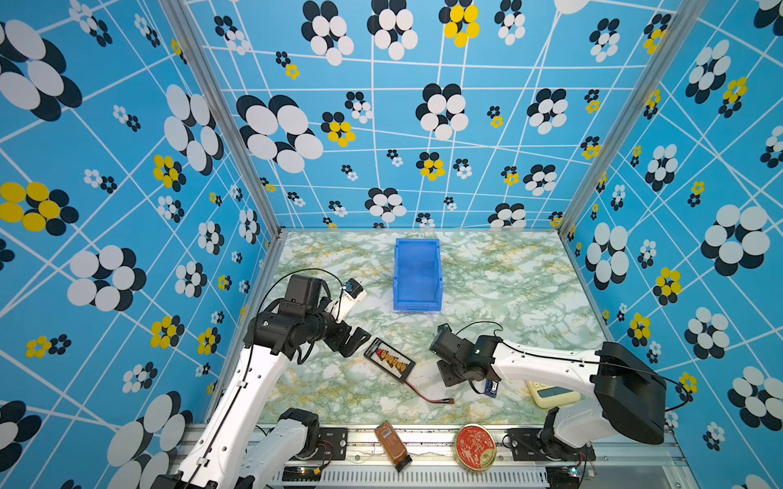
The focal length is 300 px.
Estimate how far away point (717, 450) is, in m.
0.656
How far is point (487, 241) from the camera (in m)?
1.188
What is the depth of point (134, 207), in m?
0.620
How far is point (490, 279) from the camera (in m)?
1.071
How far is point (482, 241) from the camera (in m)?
1.190
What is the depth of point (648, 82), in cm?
80.2
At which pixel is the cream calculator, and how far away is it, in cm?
(545, 395), 80.1 cm
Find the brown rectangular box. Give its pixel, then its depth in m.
(391, 444), 0.715 m
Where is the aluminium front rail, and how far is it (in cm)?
(434, 463), 73.7 cm
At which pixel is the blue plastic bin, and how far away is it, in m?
(418, 272), 1.095 m
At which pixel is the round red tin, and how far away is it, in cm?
(474, 447), 71.4 cm
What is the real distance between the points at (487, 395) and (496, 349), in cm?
31.0
